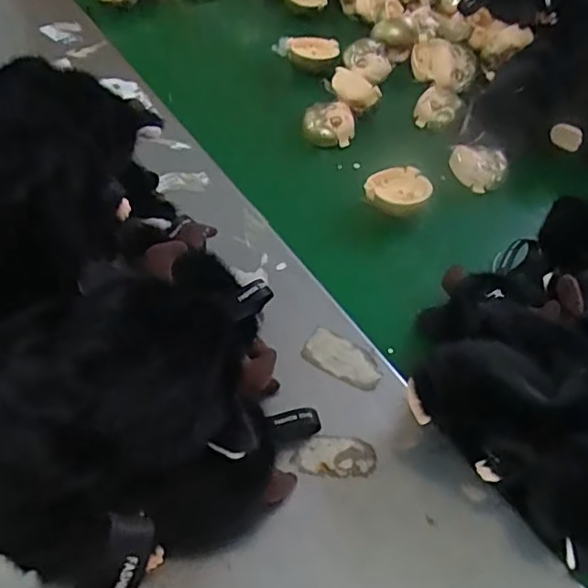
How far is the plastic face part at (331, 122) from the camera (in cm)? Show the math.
Endpoints: (301, 125), (355, 124)
Real span ~ 4.8 cm
Span in the image = sqrt((355 - 301)**2 + (125 - 124)**2) = 54 px
Focal length ~ 590 px
Distance from the camera = focal length * real span / span in the image = 590 * 4.8 / 54 = 52.4 cm
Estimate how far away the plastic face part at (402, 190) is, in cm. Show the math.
Endpoints: (363, 190), (433, 190)
Real span ~ 5.5 cm
Span in the image = 433 - 363 = 70 px
Distance from the camera = focal length * real span / span in the image = 590 * 5.5 / 70 = 46.4 cm
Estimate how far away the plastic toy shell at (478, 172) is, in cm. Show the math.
Endpoints: (448, 164), (508, 164)
Real span ~ 5.0 cm
Span in the image = 508 - 448 = 60 px
Distance from the camera = focal length * real span / span in the image = 590 * 5.0 / 60 = 49.2 cm
